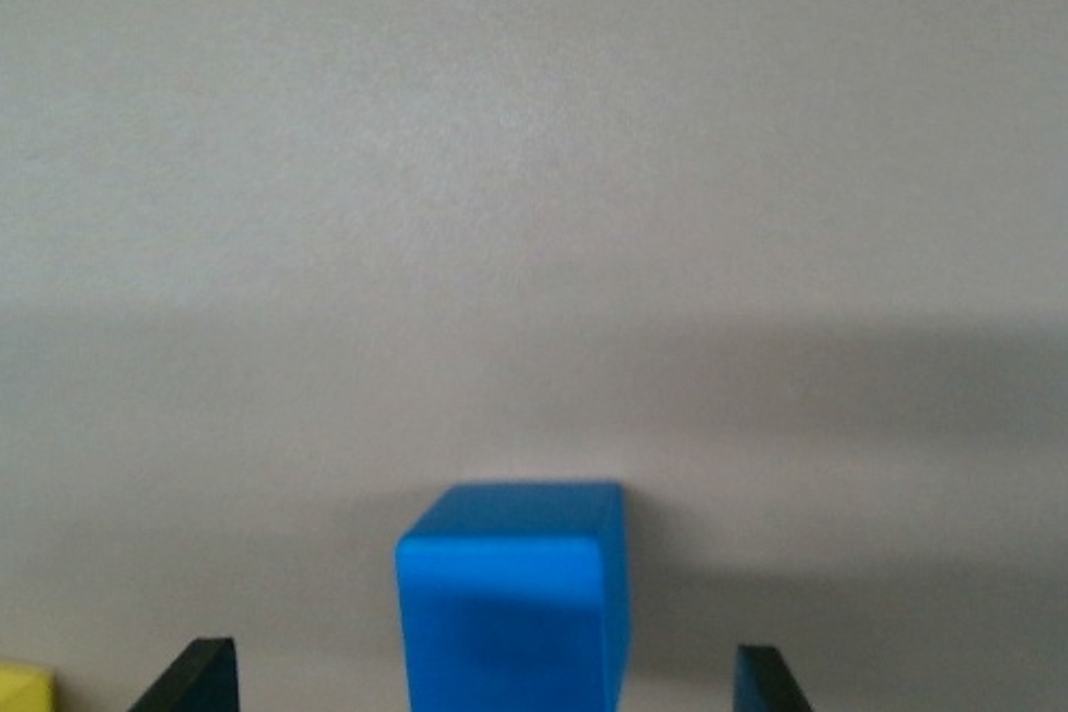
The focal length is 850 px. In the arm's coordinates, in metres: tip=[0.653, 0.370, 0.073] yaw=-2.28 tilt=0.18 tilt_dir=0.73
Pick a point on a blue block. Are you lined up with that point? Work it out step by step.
Blue block: at (509, 571)
Where the gripper would land: (527, 603)
Offset right in the image ~ -0.004 m
Offset up in the image ~ 0.007 m
Image right, in the arm's axes = (cos(yaw), sin(yaw)) = (cos(-2.28), sin(-2.28)) = (-0.651, -0.759)
Image up, in the arm's axes = (-sin(yaw), cos(yaw)) = (0.759, -0.651)
Move = offset right * image right + offset up * image up = -0.004 * (-0.651, -0.759) + 0.007 * (0.759, -0.651) = (0.008, -0.002) m
Goal = tip + move = (0.653, 0.370) + (0.008, -0.002) = (0.661, 0.368) m
Distance to move = sqrt(0.008**2 + (-0.002)**2) = 0.008 m
Lined up (within 0.02 m)? 0.008 < 0.02, so yes
